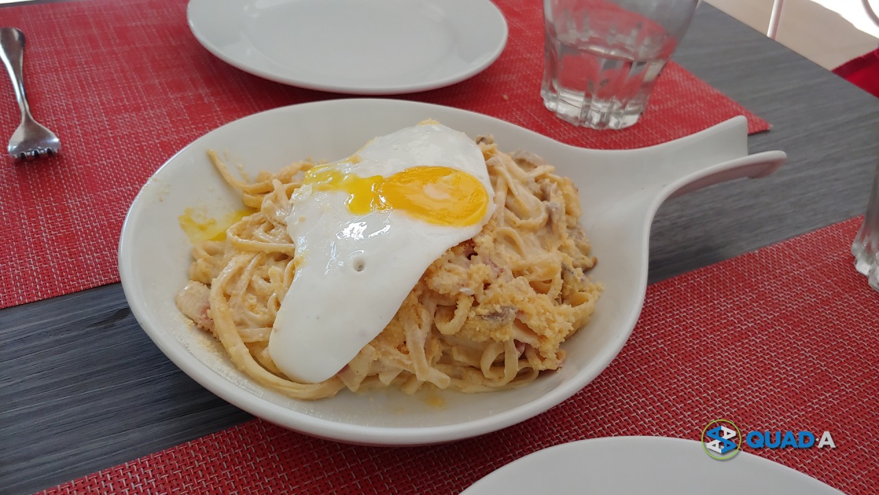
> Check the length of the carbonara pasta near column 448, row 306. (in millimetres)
186
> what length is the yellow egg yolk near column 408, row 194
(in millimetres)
83
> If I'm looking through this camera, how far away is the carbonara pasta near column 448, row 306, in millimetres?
374
